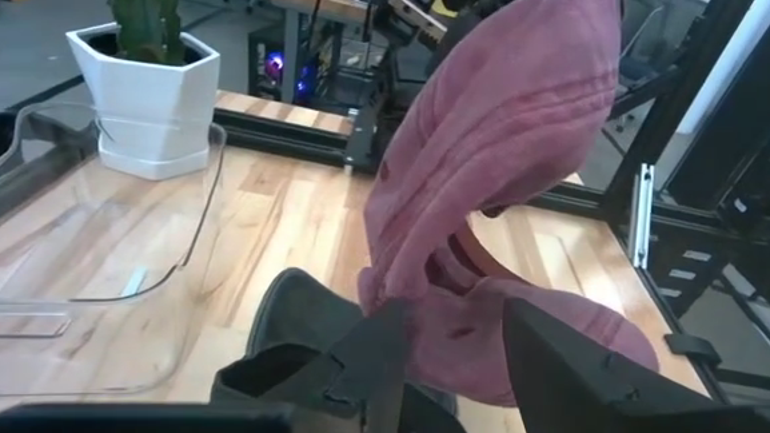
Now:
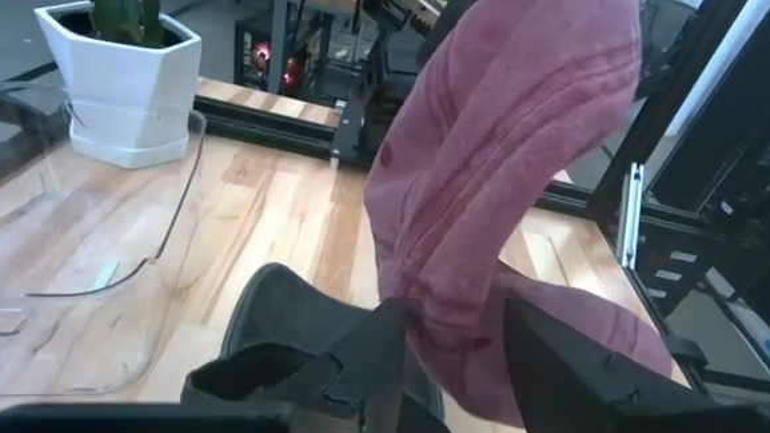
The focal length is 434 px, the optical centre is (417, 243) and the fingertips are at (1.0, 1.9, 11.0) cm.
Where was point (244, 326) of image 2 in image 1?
[267, 328]
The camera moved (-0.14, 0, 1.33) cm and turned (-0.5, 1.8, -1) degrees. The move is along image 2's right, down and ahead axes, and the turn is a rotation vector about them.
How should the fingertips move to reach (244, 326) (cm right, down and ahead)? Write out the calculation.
In image 1: (267, 328)
Lens distortion: small
With the camera's turn undone = (267, 328) rotated by (0.5, -1.8, 1) degrees = (250, 322)
Disparity in x = 250 - 244 = 6 px, too small to triangulate
Estimated depth ≈ 28.8 cm
Right of the camera = (x - centre x) * depth / focal length = (244 - 417) * 28.8 / 434 = -11.5 cm
Down from the camera = (y - centre y) * depth / focal length = (326 - 243) * 28.8 / 434 = 5.5 cm
From the fingertips = (right, down, depth) - fingertips = (-11.5, 5.5, 28.8) - (1.0, 1.9, 11.0) = (-12.5, 3.6, 17.8) cm
Would closing now pinch that exact spot? no
